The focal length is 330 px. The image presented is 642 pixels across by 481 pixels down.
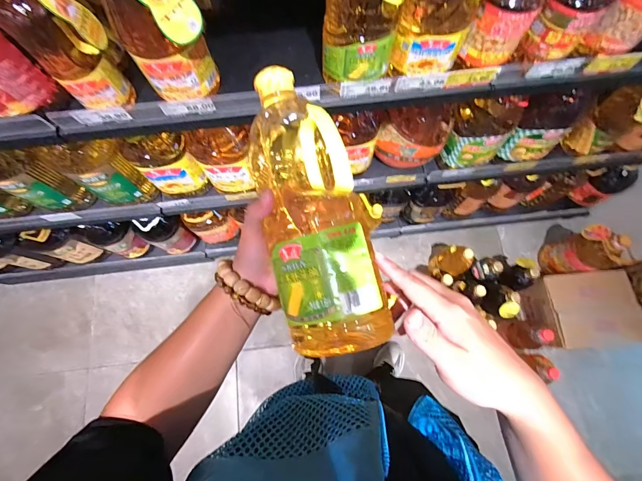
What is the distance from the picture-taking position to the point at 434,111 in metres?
0.817

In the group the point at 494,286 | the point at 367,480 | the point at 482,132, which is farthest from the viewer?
the point at 494,286

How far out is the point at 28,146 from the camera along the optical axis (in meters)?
0.745

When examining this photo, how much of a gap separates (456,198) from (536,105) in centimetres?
43.9

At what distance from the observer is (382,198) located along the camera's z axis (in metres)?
1.208

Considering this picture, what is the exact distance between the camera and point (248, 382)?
54.12 inches

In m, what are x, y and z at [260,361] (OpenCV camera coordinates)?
(-0.257, 0.518, 1.403)

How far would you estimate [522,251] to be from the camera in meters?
1.475

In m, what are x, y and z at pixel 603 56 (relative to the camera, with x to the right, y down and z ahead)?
(0.523, -0.341, 0.609)

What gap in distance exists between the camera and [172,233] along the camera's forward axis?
116.6 cm

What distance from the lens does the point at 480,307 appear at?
1245 millimetres

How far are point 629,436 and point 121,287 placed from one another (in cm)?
227.9

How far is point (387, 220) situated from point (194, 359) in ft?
3.482

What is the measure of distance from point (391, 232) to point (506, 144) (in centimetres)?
55.7

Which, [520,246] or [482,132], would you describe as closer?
[482,132]

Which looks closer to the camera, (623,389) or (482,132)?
(482,132)

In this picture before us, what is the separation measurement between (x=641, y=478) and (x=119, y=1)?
2.127 meters

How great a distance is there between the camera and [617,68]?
1.991ft

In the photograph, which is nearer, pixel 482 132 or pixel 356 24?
pixel 356 24

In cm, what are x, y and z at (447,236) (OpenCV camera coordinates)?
(56.2, -1.7, 145.7)

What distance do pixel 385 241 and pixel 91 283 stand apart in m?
1.370

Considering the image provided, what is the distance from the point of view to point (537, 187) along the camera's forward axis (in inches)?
46.87

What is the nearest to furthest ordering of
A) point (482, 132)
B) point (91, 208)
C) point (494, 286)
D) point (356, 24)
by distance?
point (356, 24), point (482, 132), point (91, 208), point (494, 286)
